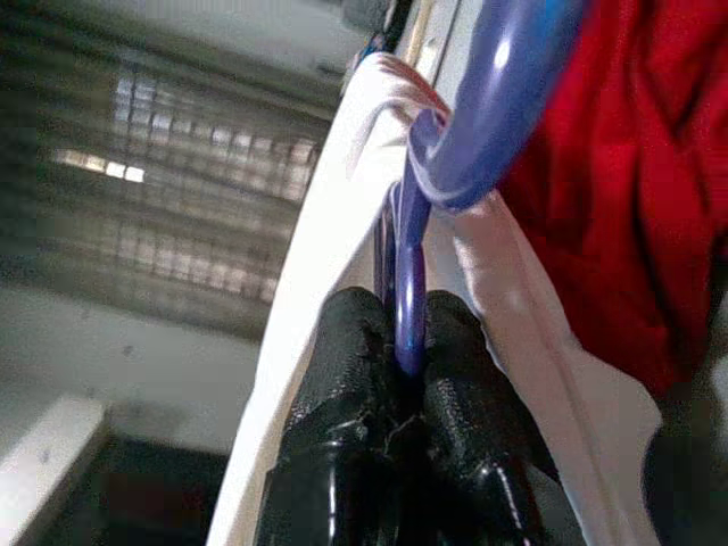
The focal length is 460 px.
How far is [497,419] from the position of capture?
61 millimetres

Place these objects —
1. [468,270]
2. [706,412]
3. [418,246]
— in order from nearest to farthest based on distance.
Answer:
[418,246] → [468,270] → [706,412]

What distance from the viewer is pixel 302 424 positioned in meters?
0.060

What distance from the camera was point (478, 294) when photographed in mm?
113

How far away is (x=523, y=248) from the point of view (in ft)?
0.421

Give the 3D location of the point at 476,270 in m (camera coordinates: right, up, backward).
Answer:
(0.028, 0.000, -0.116)

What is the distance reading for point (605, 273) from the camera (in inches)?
6.29

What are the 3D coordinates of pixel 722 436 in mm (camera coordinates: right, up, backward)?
(109, -51, -139)

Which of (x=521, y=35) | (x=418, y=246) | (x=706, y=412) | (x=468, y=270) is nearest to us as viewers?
(x=521, y=35)

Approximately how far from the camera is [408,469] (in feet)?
0.193

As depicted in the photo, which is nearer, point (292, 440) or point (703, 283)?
point (292, 440)

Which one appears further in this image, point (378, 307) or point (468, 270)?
point (468, 270)

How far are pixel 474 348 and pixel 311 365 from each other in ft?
0.085

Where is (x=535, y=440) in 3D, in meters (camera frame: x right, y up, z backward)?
(0.023, -0.023, -0.061)

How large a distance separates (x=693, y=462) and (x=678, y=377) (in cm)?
2.7

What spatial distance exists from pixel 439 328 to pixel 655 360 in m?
0.118

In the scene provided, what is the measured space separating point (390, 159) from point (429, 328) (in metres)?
0.059

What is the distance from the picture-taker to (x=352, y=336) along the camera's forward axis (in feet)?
0.230

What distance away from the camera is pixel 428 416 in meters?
0.064

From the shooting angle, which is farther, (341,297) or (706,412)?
(706,412)

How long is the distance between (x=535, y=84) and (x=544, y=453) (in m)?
0.046

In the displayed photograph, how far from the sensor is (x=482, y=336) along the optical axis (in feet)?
0.260

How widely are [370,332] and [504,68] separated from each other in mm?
41
